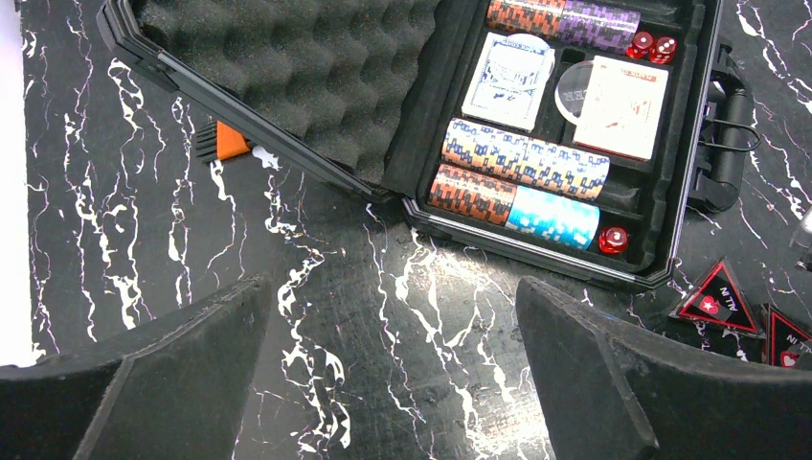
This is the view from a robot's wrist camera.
forward reach from the fingertips to the grey egg-crate foam lid at (311, 57):
19.7 cm
fingertips → the black hard plastic case at (643, 196):
29.8 cm
the grey egg-crate foam lid at (311, 57) left/right from fingers:
Left 5.9 cm
